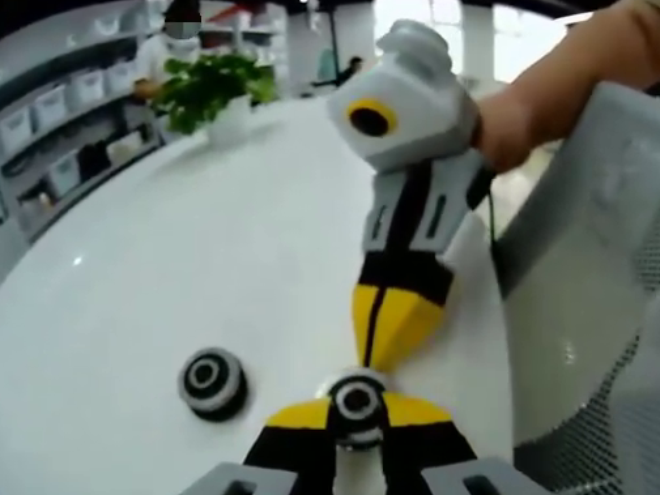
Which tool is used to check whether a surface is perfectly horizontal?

A spirit level

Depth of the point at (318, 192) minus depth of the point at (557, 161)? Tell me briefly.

by 18.2 cm

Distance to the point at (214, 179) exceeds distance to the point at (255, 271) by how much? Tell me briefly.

Roughly 22.8 cm.

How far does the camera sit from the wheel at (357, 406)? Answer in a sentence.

It's roughly 11.5 cm from the lens.

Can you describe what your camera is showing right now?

On a white table, a person's arm holds a grey hand-held gripper with yellow and black fingers near a round black and silver part at your own gripper's fingers, with a similar part nearby, and a leafy plant and shelves of bins in the background.

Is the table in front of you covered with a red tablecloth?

No, the table's surface is bare and white.

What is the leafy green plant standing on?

The leafy green plant is standing on the white table.

